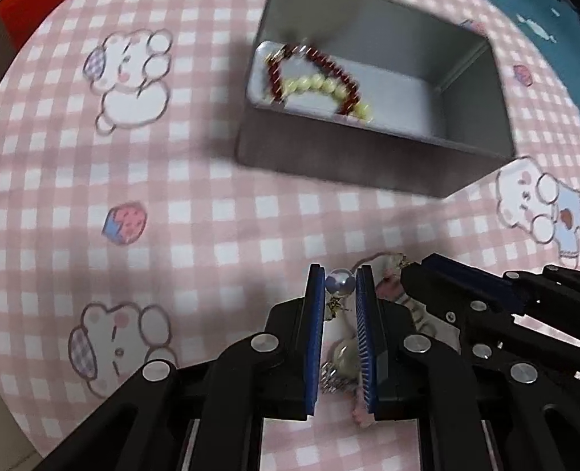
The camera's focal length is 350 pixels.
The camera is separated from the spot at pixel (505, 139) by 6.3 inches.
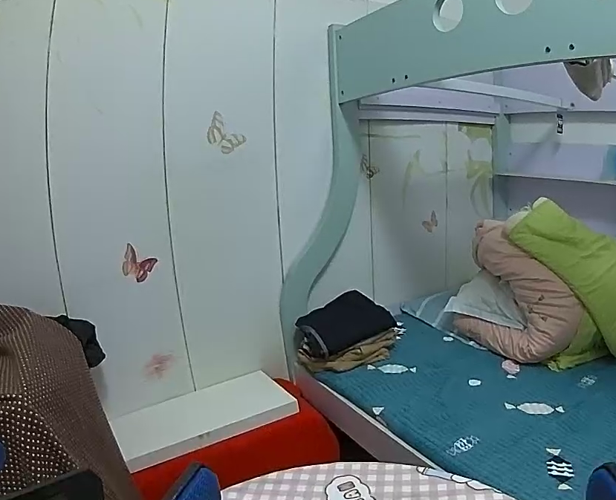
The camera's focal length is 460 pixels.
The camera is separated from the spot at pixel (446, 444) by 40.5 inches.
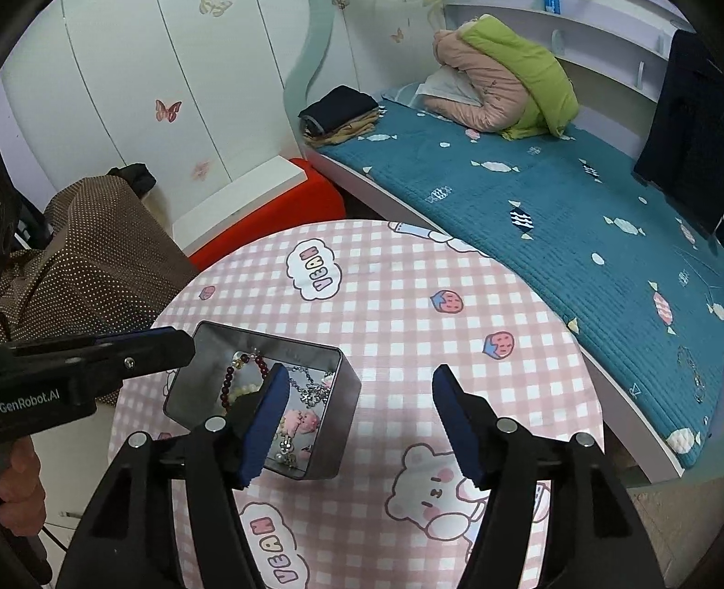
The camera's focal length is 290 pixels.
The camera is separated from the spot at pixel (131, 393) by 10.7 inches.
